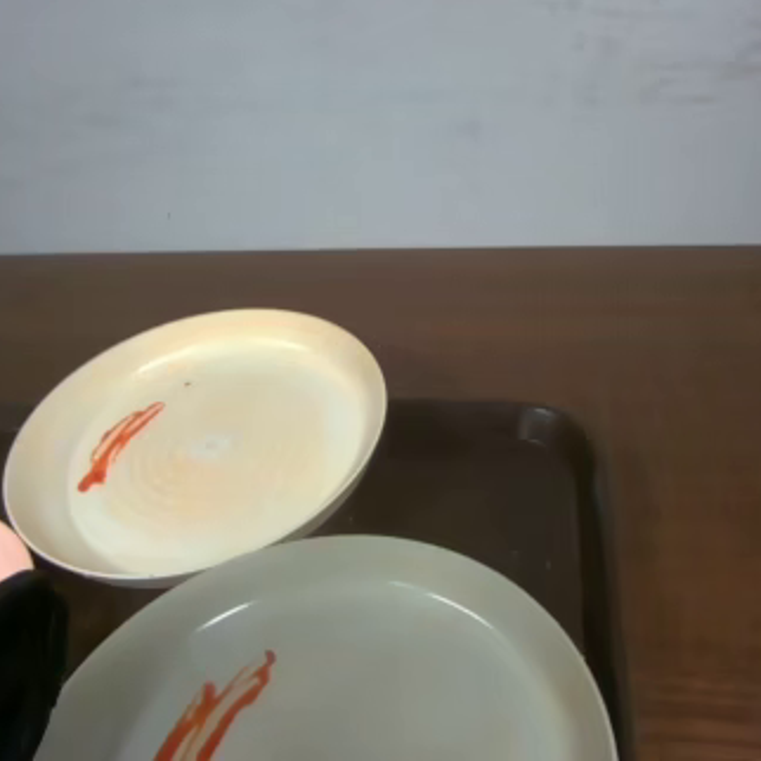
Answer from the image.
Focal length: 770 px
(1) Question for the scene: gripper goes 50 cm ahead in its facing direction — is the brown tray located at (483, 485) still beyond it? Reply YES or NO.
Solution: NO
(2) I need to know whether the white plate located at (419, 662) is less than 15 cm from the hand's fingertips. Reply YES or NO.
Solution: NO
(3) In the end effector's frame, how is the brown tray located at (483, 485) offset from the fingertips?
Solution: 0.026 m right, 0.151 m down, 0.237 m forward
